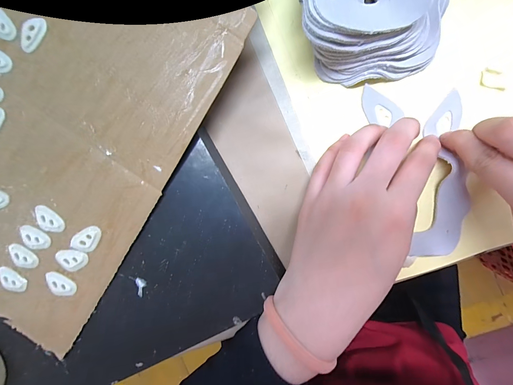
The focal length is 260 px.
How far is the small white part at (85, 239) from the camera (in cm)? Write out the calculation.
Endpoints: (71, 239), (100, 239)
Physical size ≈ 2.2 cm
Size in pixels = 100 − 71 = 29 px
Depth = focal length × physical size ÷ size in pixels = 260 × 2.2 ÷ 29 = 19.7 cm
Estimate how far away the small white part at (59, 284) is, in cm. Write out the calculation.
Endpoints: (45, 275), (76, 291)
Physical size ≈ 2.7 cm
Size in pixels = √((76 − 45)² + (291 − 275)²) = 35 px
Depth = focal length × physical size ÷ size in pixels = 260 × 2.7 ÷ 35 = 20.1 cm
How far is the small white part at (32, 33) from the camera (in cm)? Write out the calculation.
Endpoints: (33, 17), (33, 51)
Physical size ≈ 2.4 cm
Size in pixels = 51 − 17 = 34 px
Depth = focal length × physical size ÷ size in pixels = 260 × 2.4 ÷ 34 = 18.4 cm
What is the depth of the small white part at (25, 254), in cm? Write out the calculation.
Endpoints: (8, 246), (37, 265)
Physical size ≈ 2.7 cm
Size in pixels = √((37 − 8)² + (265 − 246)²) = 35 px
Depth = focal length × physical size ÷ size in pixels = 260 × 2.7 ÷ 35 = 20.1 cm
